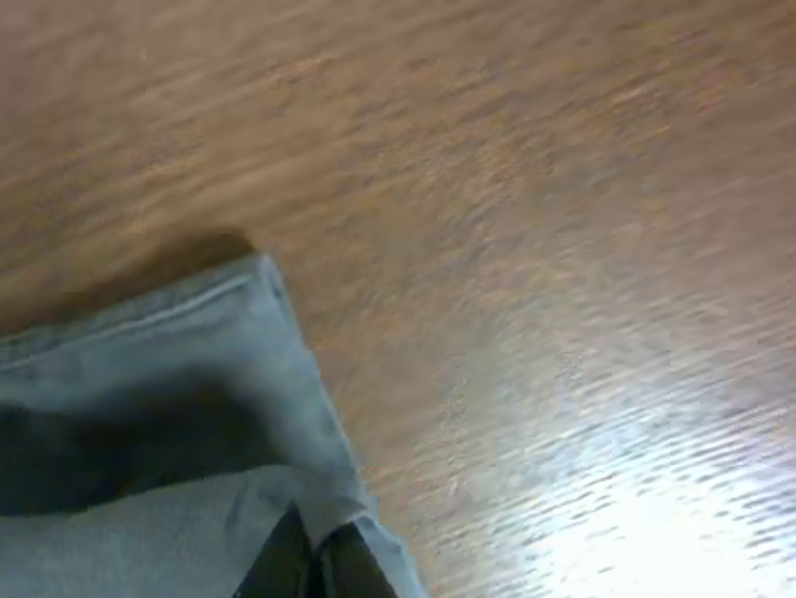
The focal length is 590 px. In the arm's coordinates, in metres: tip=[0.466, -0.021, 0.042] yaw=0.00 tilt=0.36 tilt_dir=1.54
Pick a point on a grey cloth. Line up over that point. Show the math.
Grey cloth: pixel (95, 558)
Going straight down, the gripper lands at: (313, 456)
Error right in the picture: about -0.054 m
Error up in the picture: about -0.027 m
Picture right, in the arm's axes = (cos(yaw), sin(yaw)) = (cos(0.00), sin(0.00)) = (1.000, 0.000)
Picture up, in the arm's axes = (-sin(yaw), cos(yaw)) = (0.000, 1.000)
Move = error right * picture right + error up * picture up = -0.054 * (1.000, 0.000) + (-0.027) * (0.000, 1.000) = (-0.054, -0.027) m
New position = tip + move = (0.466, -0.021) + (-0.054, -0.027) = (0.412, -0.048) m
Distance to move = sqrt((-0.054)^2 + (-0.027)^2) = 0.060 m
Lined up to begin with (within 0.02 m)? 0.060 >= 0.02, so no
